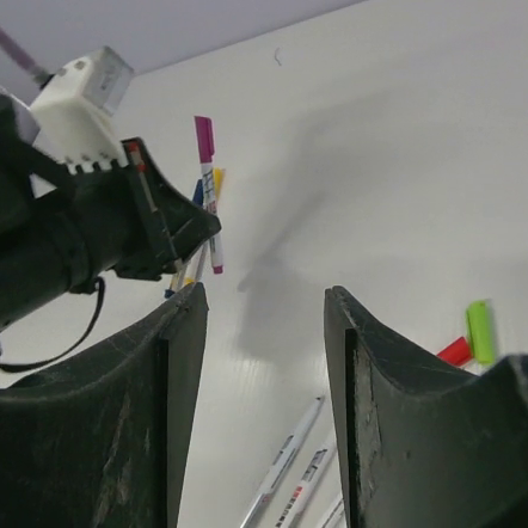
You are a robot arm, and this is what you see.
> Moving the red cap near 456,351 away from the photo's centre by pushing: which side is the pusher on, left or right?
Left
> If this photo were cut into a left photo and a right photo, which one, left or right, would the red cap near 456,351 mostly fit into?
Right
